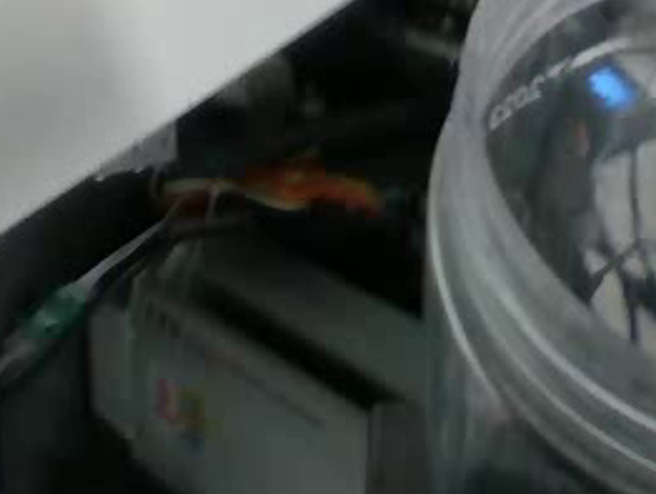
| point (274,430) distance to camera | 26.1 inches |
| point (221,272) camera range | 28.4 inches |
| distance camera to point (38,342) | 29.2 inches |
| point (251,169) depth estimate | 27.8 inches |
| point (229,51) depth from viewpoint | 14.3 inches |
| line length point (41,412) to point (251,169) | 6.7 inches |
